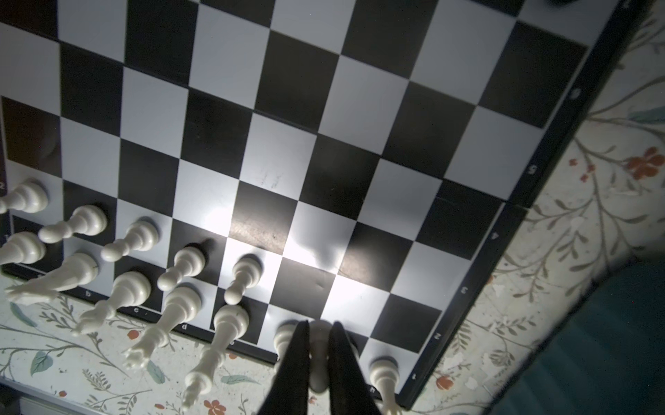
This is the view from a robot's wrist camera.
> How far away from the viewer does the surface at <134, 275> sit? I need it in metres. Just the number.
0.136
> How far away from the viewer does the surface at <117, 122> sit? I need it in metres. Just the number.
0.116
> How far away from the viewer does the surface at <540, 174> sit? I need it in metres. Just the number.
0.108
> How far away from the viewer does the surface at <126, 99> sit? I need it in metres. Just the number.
0.113
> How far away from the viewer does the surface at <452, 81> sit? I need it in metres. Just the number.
0.100
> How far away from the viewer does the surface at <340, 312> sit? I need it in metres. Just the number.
0.136
